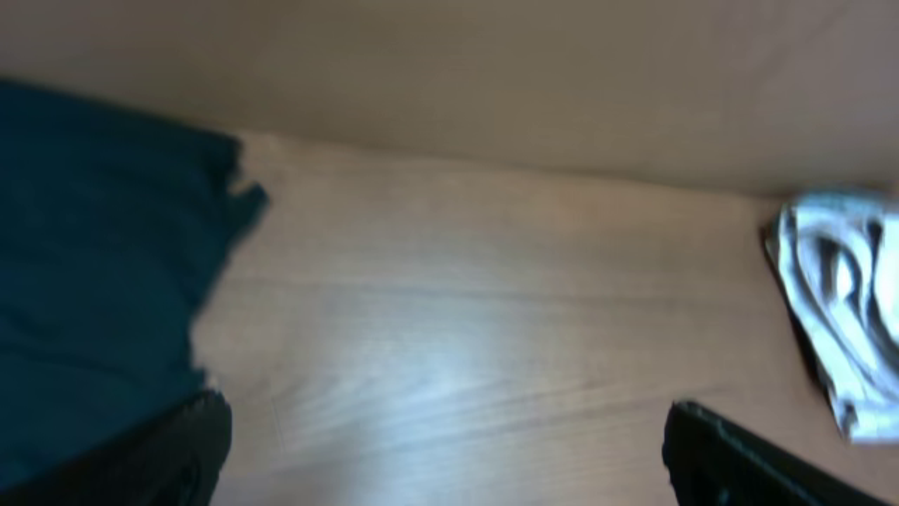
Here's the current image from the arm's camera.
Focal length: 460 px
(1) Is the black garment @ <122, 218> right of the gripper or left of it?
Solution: Left.
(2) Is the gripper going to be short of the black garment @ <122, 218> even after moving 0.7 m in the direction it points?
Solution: No.
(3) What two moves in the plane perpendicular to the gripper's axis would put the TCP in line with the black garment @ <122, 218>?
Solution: 0.282 m left / 0.071 m down.
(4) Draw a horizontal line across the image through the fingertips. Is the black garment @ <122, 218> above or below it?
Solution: Above.
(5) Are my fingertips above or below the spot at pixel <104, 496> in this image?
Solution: Above.
